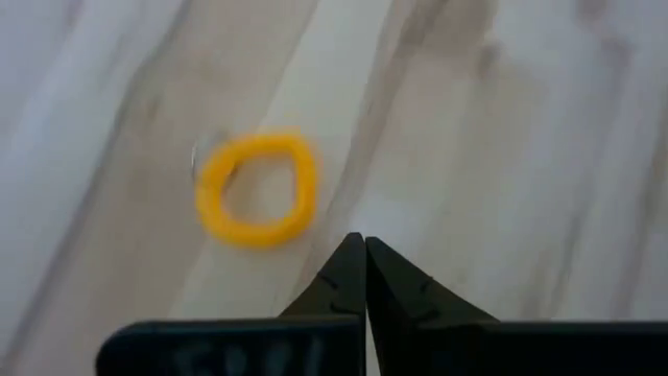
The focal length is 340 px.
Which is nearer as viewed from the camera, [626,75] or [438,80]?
[438,80]

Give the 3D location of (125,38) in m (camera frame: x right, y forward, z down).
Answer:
(-0.094, 0.148, -0.068)

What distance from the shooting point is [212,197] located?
0.482 feet

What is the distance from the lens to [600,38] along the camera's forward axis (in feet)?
0.647

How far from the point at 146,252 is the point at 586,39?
0.848 feet

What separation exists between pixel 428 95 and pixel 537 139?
6.6cm

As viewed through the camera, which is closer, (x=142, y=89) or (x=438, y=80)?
(x=142, y=89)

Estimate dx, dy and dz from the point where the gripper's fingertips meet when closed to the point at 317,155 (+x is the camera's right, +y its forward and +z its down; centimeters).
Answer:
(-1.9, 4.9, -3.6)

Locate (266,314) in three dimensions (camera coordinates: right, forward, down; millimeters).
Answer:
(-31, 147, 54)

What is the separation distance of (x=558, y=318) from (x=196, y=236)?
18.3cm

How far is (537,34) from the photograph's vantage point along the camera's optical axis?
0.621ft

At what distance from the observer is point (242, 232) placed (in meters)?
0.146

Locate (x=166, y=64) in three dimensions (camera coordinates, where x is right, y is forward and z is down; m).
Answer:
(-0.076, 0.150, -0.057)

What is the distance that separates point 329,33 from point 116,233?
5.20 inches

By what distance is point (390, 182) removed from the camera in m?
0.164

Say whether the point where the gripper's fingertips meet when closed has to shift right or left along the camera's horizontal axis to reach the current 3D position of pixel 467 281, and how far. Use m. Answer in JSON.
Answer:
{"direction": "right", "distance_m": 0.054}

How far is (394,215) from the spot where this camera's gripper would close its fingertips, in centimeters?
5.6

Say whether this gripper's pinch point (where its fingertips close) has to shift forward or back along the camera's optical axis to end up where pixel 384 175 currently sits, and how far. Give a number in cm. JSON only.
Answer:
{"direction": "forward", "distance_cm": 5.4}

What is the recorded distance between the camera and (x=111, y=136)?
143 millimetres

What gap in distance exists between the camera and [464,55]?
17.9 cm

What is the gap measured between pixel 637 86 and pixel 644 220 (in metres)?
0.080

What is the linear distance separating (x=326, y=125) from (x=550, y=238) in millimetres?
131

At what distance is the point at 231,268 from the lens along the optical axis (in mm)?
146

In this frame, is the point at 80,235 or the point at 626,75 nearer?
the point at 80,235

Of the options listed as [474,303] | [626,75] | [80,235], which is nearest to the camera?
[80,235]

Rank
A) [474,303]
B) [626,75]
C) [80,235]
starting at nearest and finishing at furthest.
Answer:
[80,235], [474,303], [626,75]

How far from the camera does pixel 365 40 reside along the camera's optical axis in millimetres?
169
